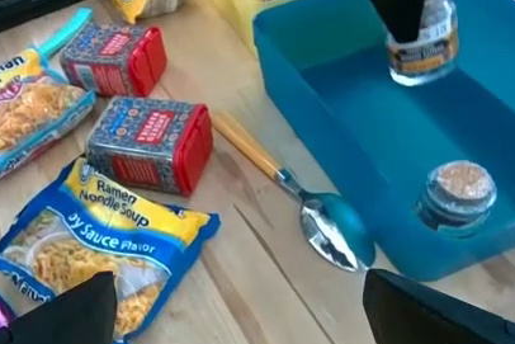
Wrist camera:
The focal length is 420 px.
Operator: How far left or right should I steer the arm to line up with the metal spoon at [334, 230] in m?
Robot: Right 0.074 m
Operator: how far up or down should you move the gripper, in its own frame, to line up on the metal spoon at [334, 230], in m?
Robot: Down 0.050 m
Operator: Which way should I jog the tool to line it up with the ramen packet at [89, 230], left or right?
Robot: Left
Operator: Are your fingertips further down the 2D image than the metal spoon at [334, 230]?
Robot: Yes
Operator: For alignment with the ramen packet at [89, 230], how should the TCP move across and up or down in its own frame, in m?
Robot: Left 0.096 m; down 0.048 m
